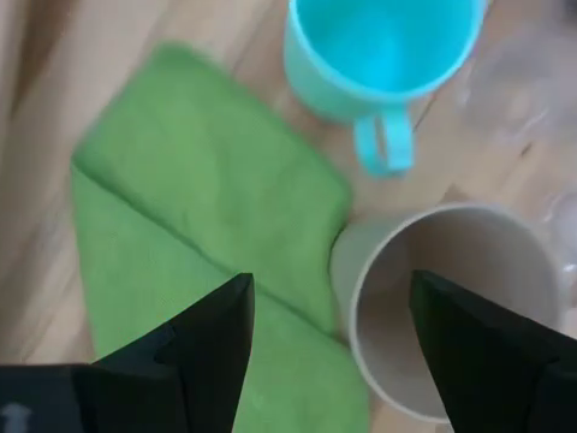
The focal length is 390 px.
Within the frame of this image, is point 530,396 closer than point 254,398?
Yes

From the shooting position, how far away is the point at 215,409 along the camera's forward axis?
0.239 feet

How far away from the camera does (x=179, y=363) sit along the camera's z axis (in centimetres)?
5.9

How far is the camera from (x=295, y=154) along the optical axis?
0.249m

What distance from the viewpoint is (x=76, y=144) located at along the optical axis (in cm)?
24.4

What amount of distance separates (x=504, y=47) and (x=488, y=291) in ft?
0.578

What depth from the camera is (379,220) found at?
9.17 inches

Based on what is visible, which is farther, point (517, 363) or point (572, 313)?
point (572, 313)

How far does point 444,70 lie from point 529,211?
6.27 inches

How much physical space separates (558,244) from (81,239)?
32.7cm

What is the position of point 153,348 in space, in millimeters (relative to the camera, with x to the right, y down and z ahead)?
(-22, 22, 64)

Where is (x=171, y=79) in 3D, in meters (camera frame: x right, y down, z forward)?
(-0.072, -0.084, 0.241)

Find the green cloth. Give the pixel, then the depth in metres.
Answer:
(196,229), 0.248 metres

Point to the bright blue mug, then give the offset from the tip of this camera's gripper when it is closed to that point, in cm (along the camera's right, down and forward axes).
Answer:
(375, 49), offset (4.3, -12.5, 13.6)

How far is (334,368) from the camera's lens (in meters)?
0.259

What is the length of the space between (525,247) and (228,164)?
0.552ft

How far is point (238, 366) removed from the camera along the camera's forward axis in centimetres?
8.8

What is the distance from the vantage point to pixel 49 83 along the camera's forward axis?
241mm

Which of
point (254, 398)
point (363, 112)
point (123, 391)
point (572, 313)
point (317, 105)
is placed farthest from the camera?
point (572, 313)
